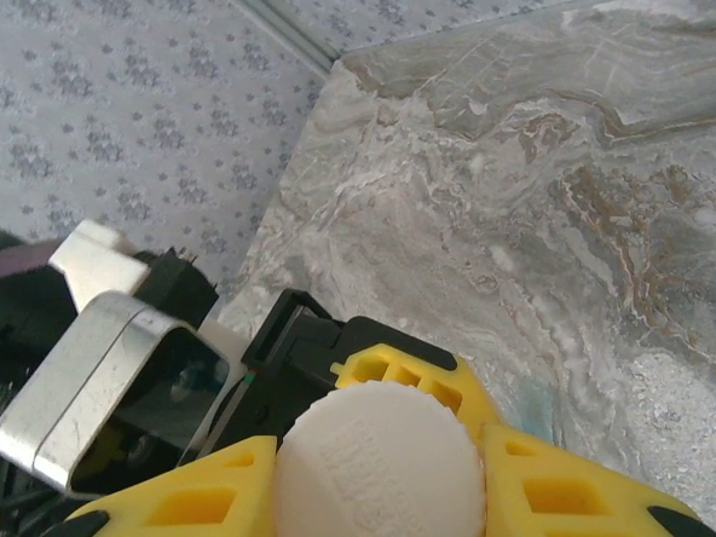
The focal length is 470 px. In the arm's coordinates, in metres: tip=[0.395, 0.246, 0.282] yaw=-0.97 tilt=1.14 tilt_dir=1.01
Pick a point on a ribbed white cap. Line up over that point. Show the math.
Ribbed white cap: at (379, 478)
Where the gripper would land: (375, 457)
Offset right in the picture ~ 0.010 m
Offset up in the picture ~ -0.006 m
Picture right, in the arm's axes = (cos(yaw), sin(yaw)) = (cos(-0.97), sin(-0.97)) = (0.565, -0.825)
Picture up, in the arm's axes = (-sin(yaw), cos(yaw)) = (0.825, 0.565)
Move = offset right * picture right + offset up * picture up = 0.010 * (0.565, -0.825) + (-0.006) * (0.825, 0.565) = (0.001, -0.012) m
Goal = tip + move = (0.395, 0.246) + (0.001, -0.012) = (0.396, 0.234) m
Length of the move = sqrt(0.001**2 + (-0.012)**2) = 0.012 m
Lined up before the move (within 0.02 m)? 0.012 < 0.02, so yes
